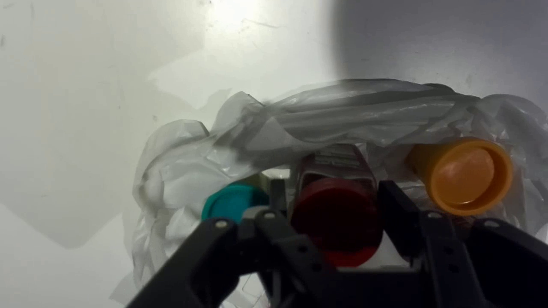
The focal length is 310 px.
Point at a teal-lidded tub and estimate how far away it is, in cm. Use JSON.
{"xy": [233, 201], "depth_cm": 19.6}
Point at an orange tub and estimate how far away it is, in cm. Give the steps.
Position in the image: (470, 176)
Opposite edges: (455, 140), (465, 215)
Apparent size = √((465 − 455)² + (215 − 140)²) = 76 px
Physical size ≈ 5.0 cm
Distance from the camera = focal length × physical size ÷ apparent size = 310 × 5.0 ÷ 76 = 20.4 cm
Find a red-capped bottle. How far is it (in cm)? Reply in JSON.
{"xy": [336, 223], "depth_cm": 15.9}
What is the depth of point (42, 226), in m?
0.279
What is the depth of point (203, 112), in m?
0.245
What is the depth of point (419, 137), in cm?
20.4
